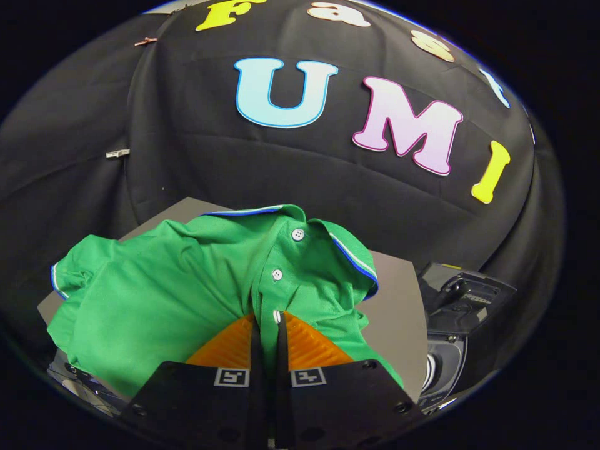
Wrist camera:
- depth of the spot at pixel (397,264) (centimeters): 28.3
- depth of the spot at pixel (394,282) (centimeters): 24.7
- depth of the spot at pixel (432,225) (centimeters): 71.1
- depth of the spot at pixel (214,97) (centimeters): 54.5
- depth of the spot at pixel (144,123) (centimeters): 56.2
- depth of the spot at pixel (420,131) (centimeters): 53.8
